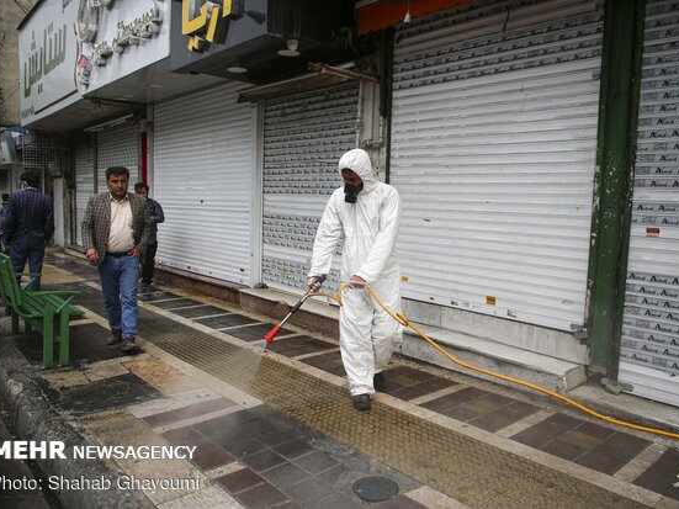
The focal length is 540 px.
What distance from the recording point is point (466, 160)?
5329mm

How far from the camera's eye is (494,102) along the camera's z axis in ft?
16.7

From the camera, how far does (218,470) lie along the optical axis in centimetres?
320

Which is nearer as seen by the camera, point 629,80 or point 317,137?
point 629,80

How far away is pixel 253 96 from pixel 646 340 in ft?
19.5

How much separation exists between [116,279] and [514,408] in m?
4.04

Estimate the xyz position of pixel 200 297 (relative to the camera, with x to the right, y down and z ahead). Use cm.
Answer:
(-232, 72, 903)

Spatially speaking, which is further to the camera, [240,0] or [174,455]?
[240,0]

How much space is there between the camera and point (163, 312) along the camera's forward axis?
304 inches

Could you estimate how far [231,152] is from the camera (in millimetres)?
8879

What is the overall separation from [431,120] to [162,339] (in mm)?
3867

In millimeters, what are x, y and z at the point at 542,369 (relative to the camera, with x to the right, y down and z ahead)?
(1666, 938, 4394)

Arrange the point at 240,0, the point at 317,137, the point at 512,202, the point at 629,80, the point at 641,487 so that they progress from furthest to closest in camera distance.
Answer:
the point at 317,137 → the point at 240,0 → the point at 512,202 → the point at 629,80 → the point at 641,487

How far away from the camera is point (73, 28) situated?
11.4m

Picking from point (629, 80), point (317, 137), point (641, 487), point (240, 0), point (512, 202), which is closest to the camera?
point (641, 487)

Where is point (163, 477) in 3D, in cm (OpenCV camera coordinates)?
(-100, 127, 309)

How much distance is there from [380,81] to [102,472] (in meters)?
4.78

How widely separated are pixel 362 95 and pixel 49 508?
5075mm

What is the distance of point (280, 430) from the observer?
3.77 metres

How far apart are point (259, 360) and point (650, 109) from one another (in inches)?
161

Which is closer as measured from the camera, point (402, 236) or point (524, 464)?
point (524, 464)

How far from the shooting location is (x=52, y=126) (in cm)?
1499

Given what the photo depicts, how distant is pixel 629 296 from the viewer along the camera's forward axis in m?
4.23
